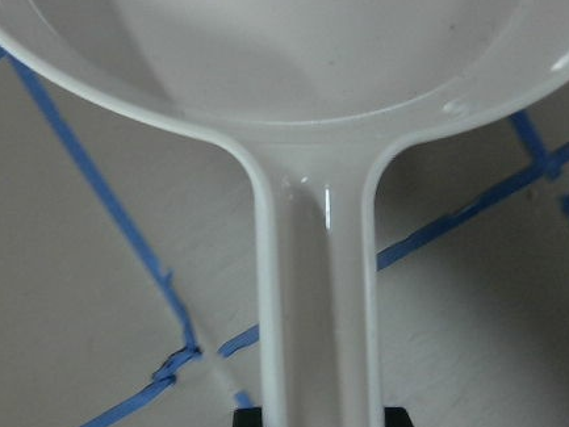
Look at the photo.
Distance (the surface at (287, 55), the surface at (415, 120)) - 60 mm
spatial distance the surface at (489, 388) to the surface at (439, 50) - 259 mm
more remote of the surface at (439, 50) and the surface at (291, 369) - the surface at (439, 50)
sensor-to-surface at (287, 55) distance - 225 mm
the surface at (341, 291) depth (from camera) - 154 mm
estimated depth of the surface at (489, 388) - 399 mm
the surface at (415, 120) range from camera - 191 mm
